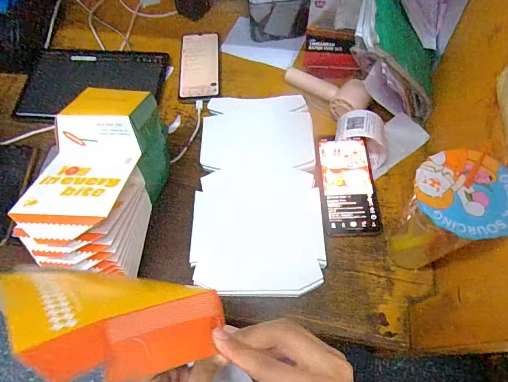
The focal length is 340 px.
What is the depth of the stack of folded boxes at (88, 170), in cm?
44.9
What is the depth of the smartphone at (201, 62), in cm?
62.8
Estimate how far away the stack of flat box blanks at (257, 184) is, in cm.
51.4
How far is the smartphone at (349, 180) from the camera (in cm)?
50.6
